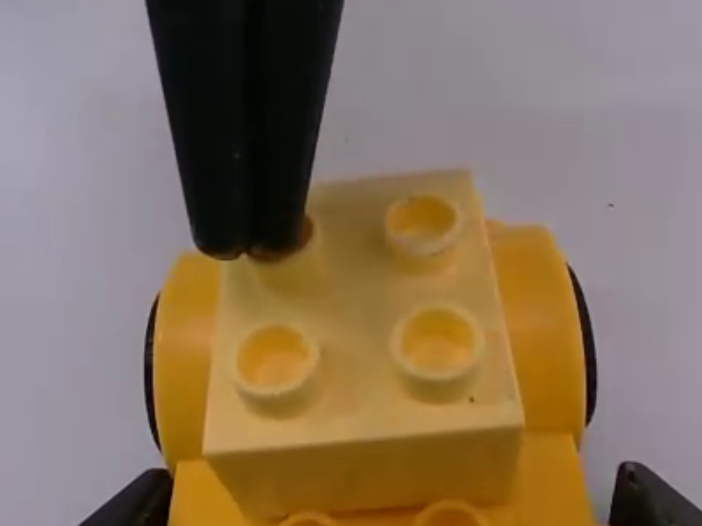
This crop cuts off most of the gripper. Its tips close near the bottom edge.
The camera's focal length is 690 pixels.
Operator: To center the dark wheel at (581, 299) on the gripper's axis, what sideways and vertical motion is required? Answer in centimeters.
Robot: Right 2.6 centimeters, then up 2.4 centimeters
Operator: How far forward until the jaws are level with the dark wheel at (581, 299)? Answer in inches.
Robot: Roughly 0.6 inches
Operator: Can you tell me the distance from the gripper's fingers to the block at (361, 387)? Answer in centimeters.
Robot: Roughly 3.1 centimeters
